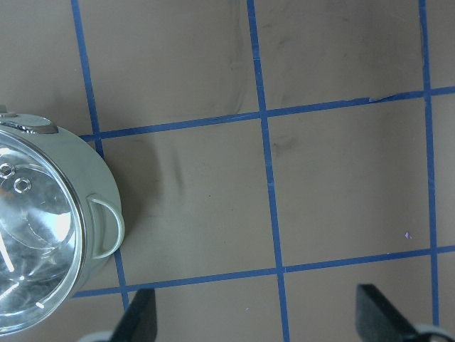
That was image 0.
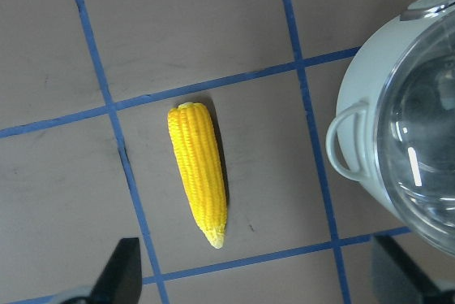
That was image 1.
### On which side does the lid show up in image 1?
right

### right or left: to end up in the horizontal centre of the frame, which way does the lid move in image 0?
right

